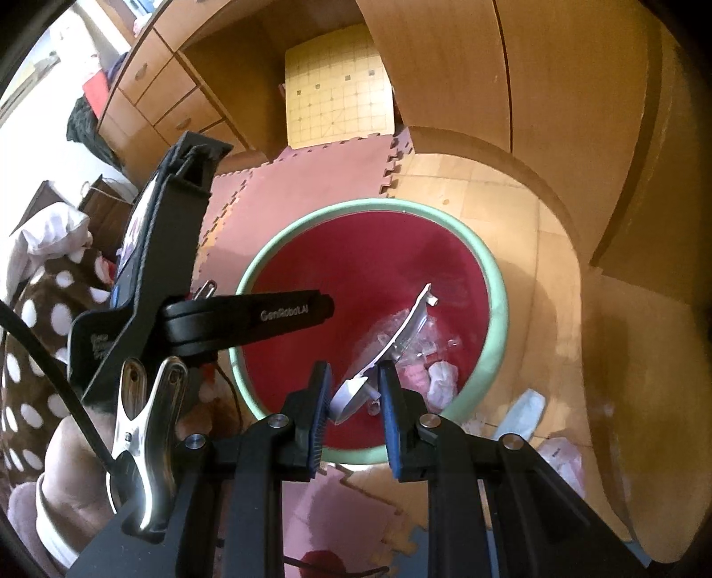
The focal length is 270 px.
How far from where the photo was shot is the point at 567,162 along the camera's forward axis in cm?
26.0

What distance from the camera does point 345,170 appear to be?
68.1 cm

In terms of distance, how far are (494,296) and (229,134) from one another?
1006 mm

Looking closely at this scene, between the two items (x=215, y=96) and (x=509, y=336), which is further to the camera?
(x=215, y=96)

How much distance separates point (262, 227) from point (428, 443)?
2.415 feet

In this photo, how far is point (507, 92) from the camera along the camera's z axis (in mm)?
296

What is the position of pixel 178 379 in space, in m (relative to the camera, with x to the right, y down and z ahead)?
(-0.055, 0.025, 0.068)

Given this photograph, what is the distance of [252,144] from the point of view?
31.85 inches

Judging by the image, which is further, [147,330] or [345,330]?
[345,330]

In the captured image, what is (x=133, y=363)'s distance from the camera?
6.1 centimetres

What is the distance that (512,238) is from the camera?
17.46 inches

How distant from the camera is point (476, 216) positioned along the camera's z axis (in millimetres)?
491

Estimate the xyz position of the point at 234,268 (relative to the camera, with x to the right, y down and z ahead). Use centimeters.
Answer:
(-33.0, -8.2, 68.2)

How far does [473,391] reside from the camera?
0.472ft

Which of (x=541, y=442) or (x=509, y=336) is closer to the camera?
(x=541, y=442)

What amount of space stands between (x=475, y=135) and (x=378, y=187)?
0.846 ft

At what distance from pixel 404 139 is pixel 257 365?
2.361 ft

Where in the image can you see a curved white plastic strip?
[396, 341]
